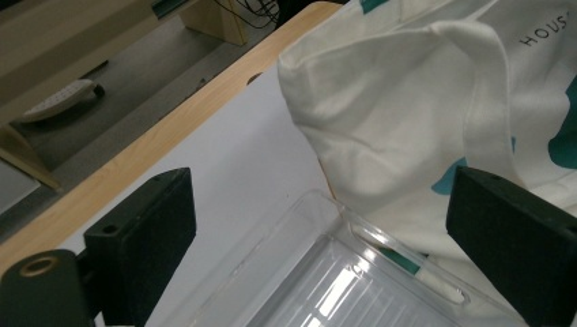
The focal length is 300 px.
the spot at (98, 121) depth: 150 centimeters.
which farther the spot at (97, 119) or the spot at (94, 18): The spot at (97, 119).
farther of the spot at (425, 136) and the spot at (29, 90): The spot at (29, 90).
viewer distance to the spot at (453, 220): 9 centimeters.
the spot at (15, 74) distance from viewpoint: 105 centimeters.
